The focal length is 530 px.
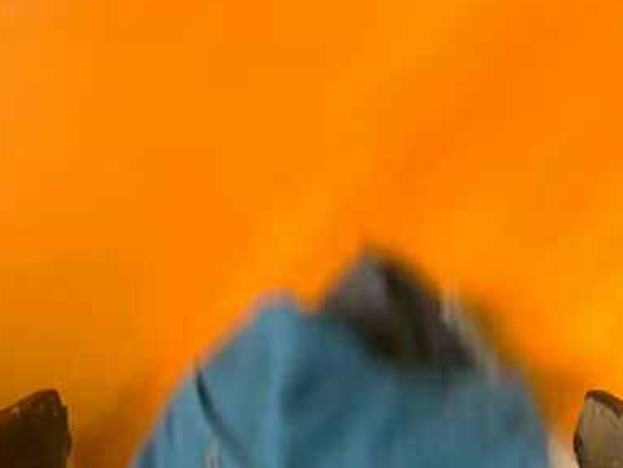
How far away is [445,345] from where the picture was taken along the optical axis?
41.5cm

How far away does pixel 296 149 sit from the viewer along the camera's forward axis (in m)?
0.554

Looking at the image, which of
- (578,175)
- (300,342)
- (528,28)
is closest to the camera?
(300,342)

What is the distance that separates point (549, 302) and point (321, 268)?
0.761 feet

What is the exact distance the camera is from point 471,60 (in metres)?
0.551

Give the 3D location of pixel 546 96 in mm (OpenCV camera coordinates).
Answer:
(226, -133, 498)

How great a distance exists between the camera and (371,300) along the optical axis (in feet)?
1.437

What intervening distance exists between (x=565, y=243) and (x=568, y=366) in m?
0.103

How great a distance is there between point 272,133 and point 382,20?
6.09 inches

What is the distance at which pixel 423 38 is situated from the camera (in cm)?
54.1

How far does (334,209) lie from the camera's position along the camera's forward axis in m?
0.585

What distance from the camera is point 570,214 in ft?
1.463

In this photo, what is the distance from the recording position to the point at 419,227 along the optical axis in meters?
0.520

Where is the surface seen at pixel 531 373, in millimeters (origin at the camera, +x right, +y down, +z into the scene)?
(177, 112, 417)

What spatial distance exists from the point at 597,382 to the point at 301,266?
0.307m

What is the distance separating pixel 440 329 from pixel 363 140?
24.0 cm

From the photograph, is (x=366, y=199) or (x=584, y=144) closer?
(x=584, y=144)

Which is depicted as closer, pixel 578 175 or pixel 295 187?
pixel 578 175

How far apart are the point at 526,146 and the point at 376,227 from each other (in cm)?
16.6

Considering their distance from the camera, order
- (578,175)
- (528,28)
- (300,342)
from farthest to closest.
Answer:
(528,28), (578,175), (300,342)

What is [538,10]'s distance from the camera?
0.534 meters

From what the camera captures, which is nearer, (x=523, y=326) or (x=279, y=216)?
(x=523, y=326)

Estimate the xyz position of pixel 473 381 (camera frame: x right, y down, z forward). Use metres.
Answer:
(0.124, 0.113, 0.400)
